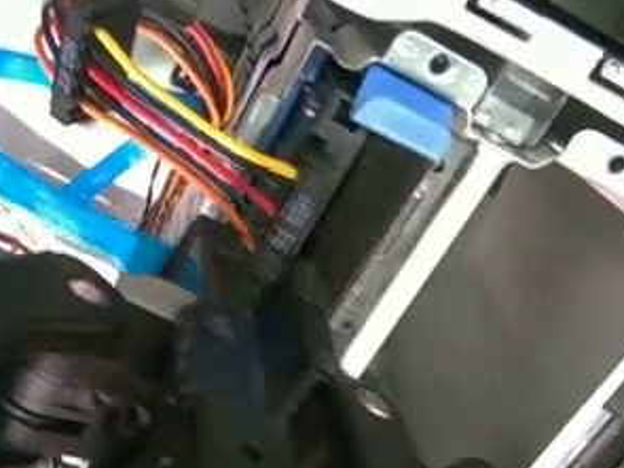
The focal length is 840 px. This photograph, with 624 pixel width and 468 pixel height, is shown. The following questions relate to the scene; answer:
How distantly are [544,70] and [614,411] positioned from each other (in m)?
0.066

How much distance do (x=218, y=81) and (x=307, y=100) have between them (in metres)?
0.051

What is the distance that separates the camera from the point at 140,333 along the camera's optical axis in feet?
0.354

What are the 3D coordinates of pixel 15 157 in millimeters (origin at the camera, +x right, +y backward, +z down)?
(-110, -306, -29)

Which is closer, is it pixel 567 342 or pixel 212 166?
pixel 212 166

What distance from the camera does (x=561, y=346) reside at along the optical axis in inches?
8.25

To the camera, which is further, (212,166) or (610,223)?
(610,223)

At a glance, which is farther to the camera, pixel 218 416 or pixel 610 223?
pixel 610 223

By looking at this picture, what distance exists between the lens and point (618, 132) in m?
0.151

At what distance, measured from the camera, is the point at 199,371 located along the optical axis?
105mm

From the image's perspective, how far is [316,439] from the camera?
0.120m

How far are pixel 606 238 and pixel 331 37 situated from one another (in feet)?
0.312

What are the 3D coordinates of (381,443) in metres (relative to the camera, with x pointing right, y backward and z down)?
(0.009, -0.115, 0.029)

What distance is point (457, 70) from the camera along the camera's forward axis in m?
0.146

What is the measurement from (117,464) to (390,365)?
0.715ft

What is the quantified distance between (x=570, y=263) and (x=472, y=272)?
6.3 centimetres

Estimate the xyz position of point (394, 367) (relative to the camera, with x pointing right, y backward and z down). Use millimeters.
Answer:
(30, -311, 49)

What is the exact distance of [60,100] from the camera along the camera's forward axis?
0.505 ft

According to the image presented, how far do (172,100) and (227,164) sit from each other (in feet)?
0.049

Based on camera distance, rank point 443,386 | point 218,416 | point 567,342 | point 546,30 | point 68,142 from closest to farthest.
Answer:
point 218,416 < point 546,30 < point 567,342 < point 443,386 < point 68,142

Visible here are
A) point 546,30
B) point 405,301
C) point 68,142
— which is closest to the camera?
point 546,30

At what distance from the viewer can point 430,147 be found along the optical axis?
0.486 ft

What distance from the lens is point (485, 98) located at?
149mm
